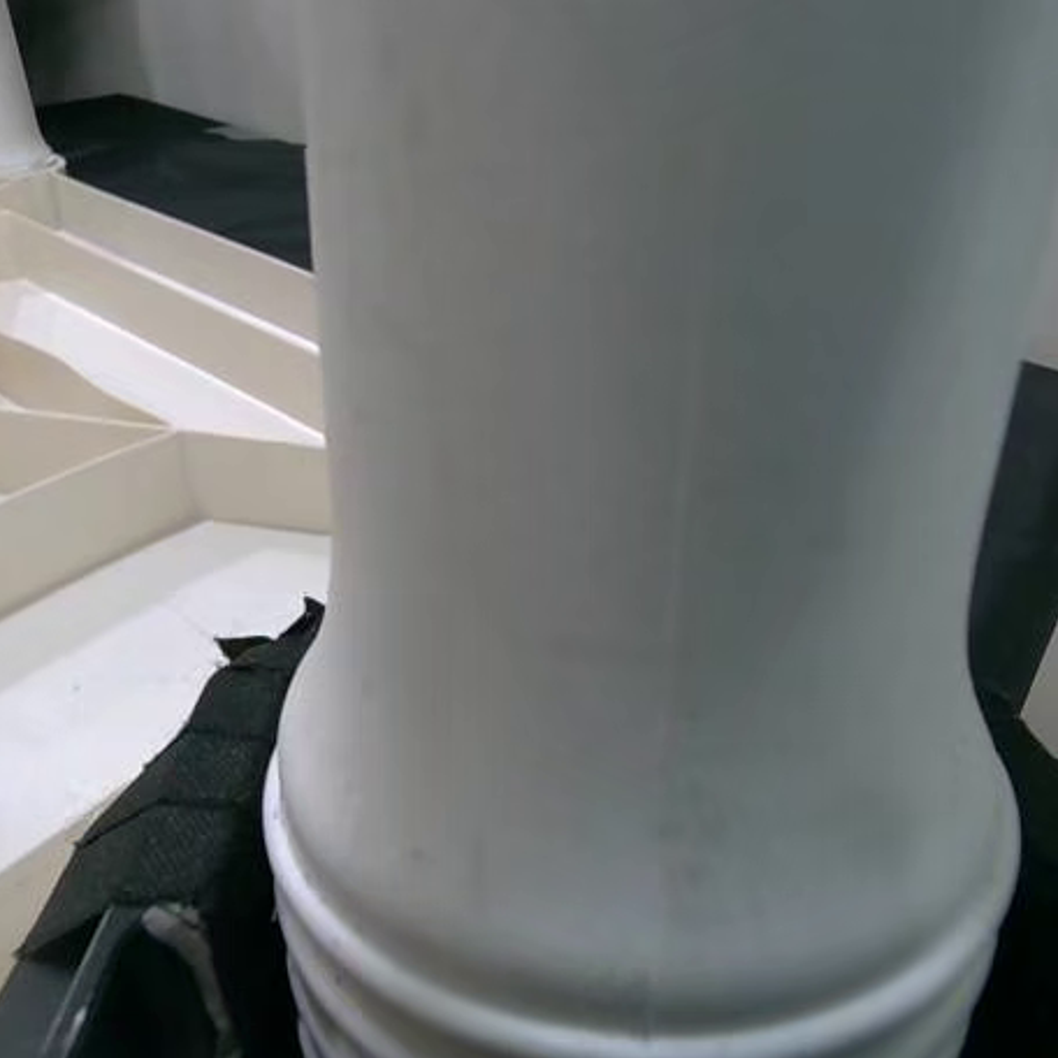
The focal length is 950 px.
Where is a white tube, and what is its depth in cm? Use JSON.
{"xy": [641, 817], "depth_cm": 5.5}
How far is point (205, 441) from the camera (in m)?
0.32
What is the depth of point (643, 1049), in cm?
5.3
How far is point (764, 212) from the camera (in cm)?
4.6
